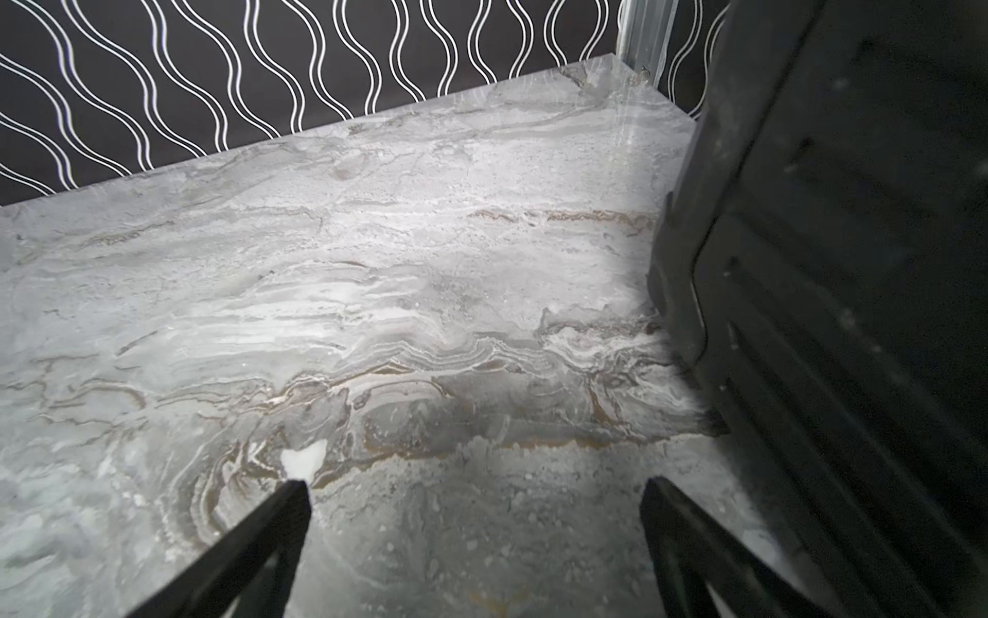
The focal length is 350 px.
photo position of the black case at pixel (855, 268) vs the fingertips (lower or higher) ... Higher.
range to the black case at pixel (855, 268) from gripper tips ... 0.097 m.
